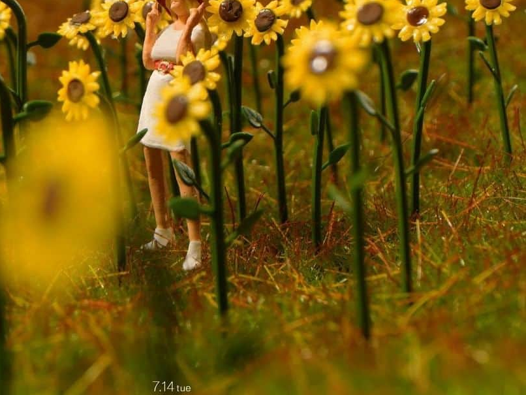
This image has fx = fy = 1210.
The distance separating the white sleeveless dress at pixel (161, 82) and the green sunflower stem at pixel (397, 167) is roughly 1.6 cm.
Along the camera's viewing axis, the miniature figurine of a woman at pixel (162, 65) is 7.8 cm out.
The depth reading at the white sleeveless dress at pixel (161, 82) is 7.7 cm.
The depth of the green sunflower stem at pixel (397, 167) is 7.1 cm.
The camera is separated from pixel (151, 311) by 7.2 cm.
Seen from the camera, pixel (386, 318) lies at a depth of 7.0 cm.
